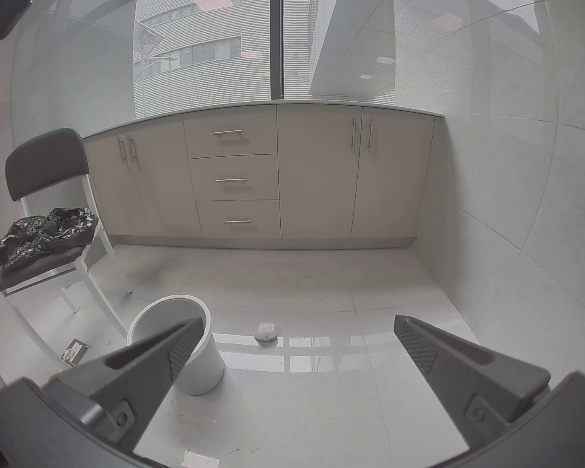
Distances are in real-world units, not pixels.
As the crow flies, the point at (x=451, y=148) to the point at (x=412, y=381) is 93.6cm.
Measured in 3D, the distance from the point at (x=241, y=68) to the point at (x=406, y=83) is 107.6cm.
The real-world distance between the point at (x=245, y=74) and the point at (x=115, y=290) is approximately 150.7cm.
